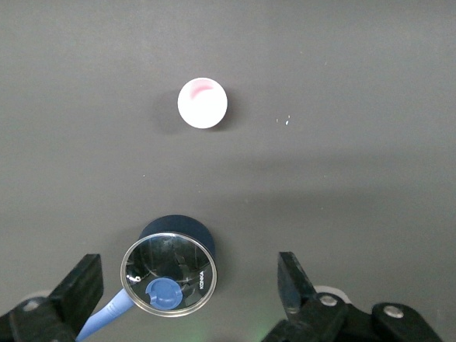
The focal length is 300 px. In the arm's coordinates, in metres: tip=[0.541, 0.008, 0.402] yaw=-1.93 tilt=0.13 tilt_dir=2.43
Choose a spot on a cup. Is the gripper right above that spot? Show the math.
Cup: at (201, 103)
Going straight down, the gripper lands at: (213, 147)
Offset right in the picture: about -0.018 m
Offset up in the picture: about 0.082 m
Picture right, in the arm's axes = (cos(yaw), sin(yaw)) = (cos(-1.93), sin(-1.93)) = (-0.352, -0.936)
Picture up, in the arm's axes = (-sin(yaw), cos(yaw)) = (0.936, -0.352)
Move = offset right * picture right + offset up * picture up = -0.018 * (-0.352, -0.936) + 0.082 * (0.936, -0.352) = (0.083, -0.012) m
New position = tip + move = (0.541, 0.008) + (0.083, -0.012) = (0.624, -0.004) m
Length of the move = sqrt(0.083^2 + (-0.012)^2) = 0.084 m
Lined up (within 0.02 m)? 0.084 >= 0.02, so no
